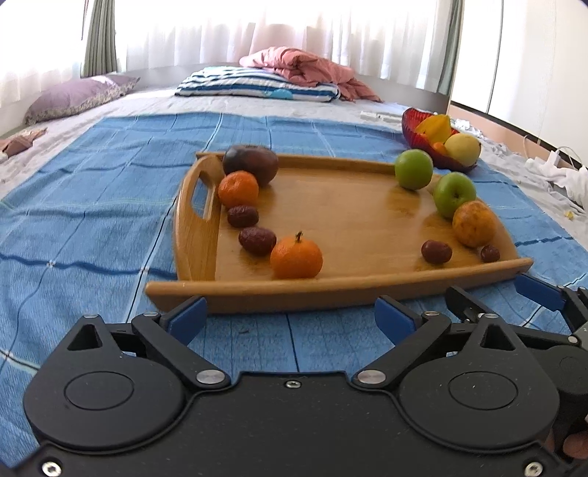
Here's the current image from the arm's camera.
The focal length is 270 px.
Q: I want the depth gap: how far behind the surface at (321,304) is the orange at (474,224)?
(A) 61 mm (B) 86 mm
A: (A)
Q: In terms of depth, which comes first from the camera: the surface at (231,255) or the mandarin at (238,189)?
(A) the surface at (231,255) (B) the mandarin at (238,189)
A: (A)
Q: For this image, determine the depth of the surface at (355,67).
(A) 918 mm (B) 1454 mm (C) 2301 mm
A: (B)
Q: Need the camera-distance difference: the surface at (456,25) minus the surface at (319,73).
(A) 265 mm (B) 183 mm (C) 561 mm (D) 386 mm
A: (B)
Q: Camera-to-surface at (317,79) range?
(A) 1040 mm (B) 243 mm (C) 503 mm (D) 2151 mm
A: (A)
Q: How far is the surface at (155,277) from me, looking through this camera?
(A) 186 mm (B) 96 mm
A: (A)
